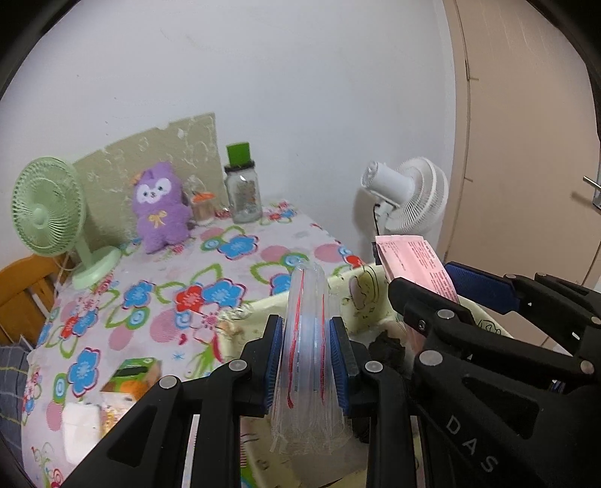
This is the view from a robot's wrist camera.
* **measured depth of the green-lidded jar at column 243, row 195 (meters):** 0.496
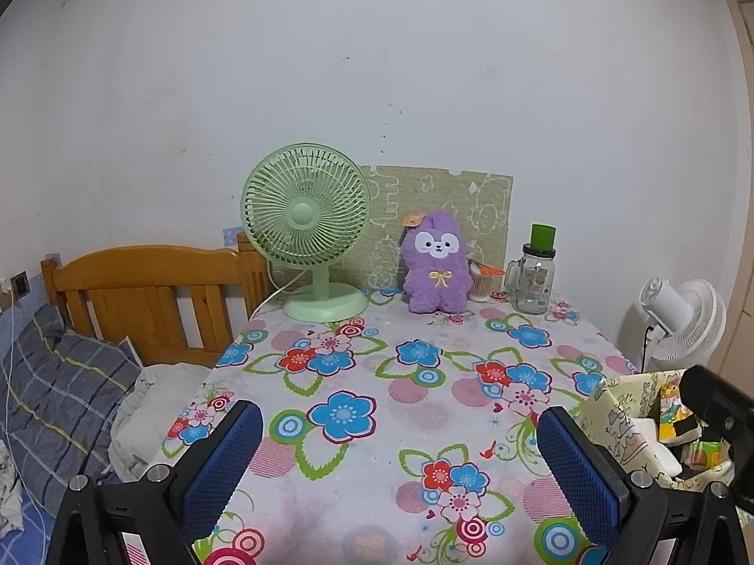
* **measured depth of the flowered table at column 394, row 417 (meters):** 0.388
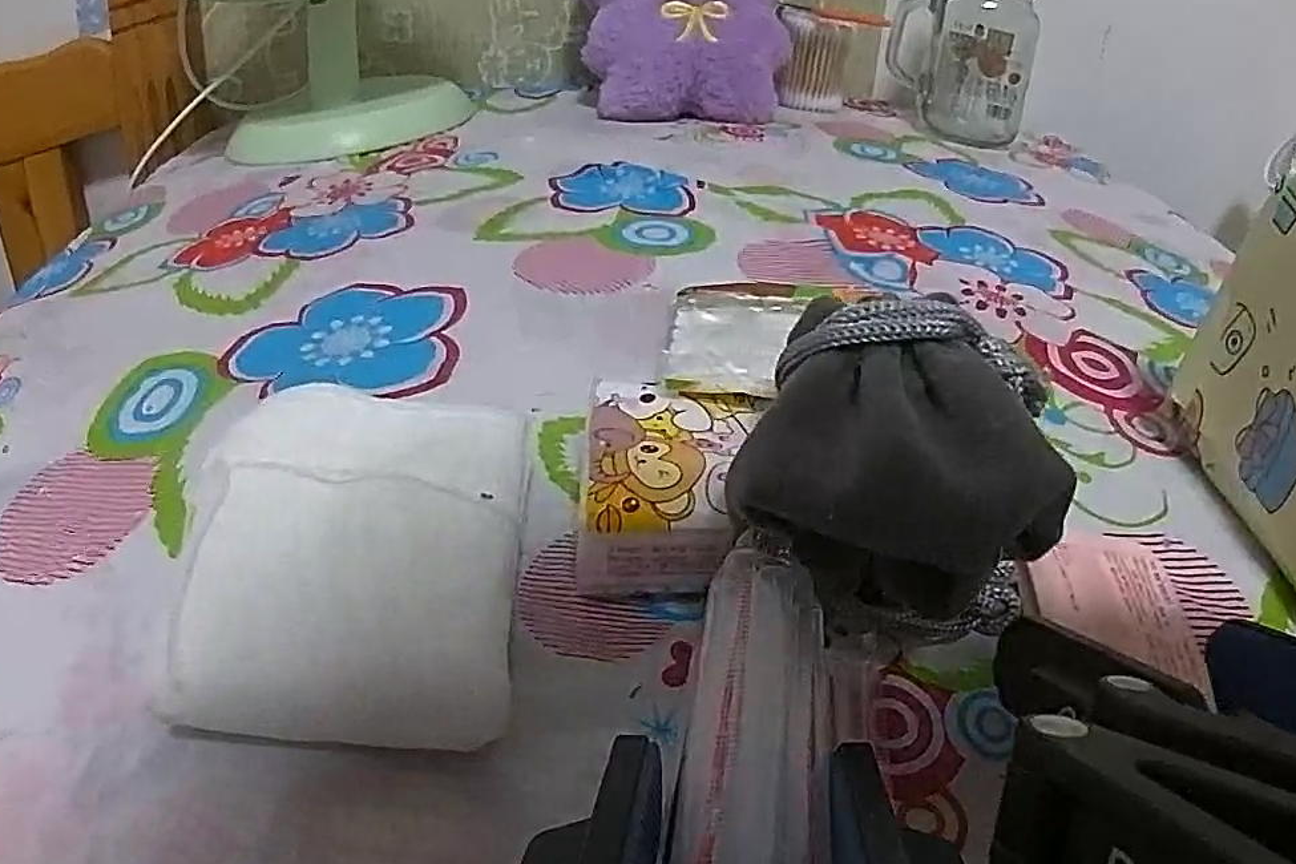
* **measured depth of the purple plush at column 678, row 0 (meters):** 0.440
